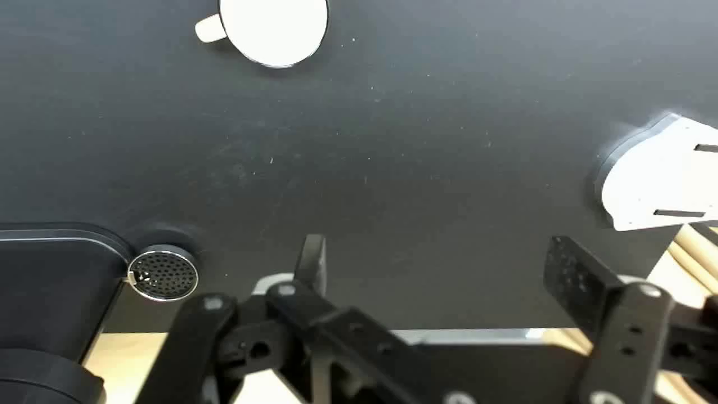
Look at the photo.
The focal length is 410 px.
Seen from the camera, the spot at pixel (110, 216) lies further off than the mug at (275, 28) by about 0.174 m.
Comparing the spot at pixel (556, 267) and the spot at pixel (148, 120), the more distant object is the spot at pixel (148, 120).
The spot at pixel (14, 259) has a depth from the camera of 0.504 m.
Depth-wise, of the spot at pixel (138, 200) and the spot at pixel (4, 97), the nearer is the spot at pixel (4, 97).
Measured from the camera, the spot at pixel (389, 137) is 0.537 m away.
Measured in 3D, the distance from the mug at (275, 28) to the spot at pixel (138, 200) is 0.311 m.
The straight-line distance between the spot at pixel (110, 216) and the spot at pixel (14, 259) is 0.114 m.
